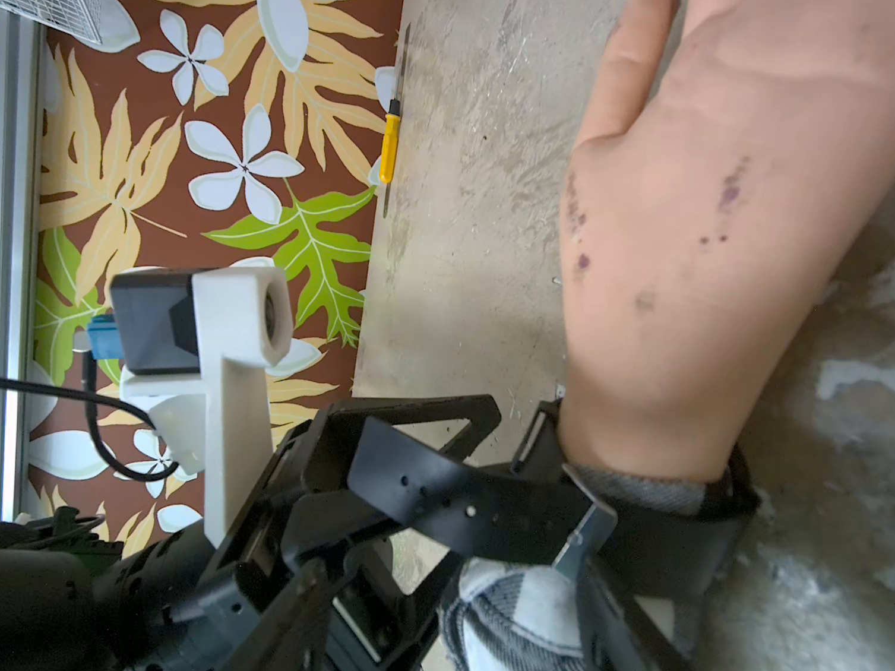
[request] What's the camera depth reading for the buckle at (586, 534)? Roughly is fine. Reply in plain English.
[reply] I'd say 4 in.
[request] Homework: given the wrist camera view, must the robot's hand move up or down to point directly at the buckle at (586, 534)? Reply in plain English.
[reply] Looks like up.
